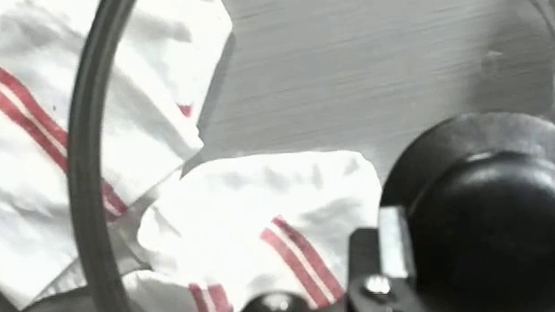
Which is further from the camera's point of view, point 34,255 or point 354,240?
point 34,255

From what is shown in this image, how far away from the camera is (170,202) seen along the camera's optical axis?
462 millimetres

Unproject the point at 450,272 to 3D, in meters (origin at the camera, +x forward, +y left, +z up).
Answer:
(0.151, -0.041, -0.028)

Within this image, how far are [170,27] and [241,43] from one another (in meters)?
0.05

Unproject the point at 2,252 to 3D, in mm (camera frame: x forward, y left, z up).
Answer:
(524, 201, -73)

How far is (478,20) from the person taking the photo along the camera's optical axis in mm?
412

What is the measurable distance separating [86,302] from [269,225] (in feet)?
0.59

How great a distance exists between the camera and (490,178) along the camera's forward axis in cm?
14.8

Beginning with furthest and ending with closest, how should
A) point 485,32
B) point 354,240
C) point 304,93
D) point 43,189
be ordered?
point 43,189, point 304,93, point 485,32, point 354,240

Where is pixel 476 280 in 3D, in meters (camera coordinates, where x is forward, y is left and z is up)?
(0.150, -0.047, -0.029)

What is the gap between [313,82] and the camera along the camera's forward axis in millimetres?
446

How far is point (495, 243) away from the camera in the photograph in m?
0.15

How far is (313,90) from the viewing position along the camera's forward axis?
0.45 m

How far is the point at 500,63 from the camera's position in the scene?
0.42m

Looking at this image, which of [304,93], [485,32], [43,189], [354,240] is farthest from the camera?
[43,189]

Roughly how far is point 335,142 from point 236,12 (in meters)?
0.11

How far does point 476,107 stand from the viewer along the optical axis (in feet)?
1.43

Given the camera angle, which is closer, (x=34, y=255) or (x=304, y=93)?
(x=304, y=93)

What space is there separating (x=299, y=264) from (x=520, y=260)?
338 millimetres

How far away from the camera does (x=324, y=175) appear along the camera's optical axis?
45.8 cm

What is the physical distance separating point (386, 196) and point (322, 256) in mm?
314

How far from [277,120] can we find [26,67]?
0.16 metres

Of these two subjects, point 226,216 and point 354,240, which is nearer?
point 354,240
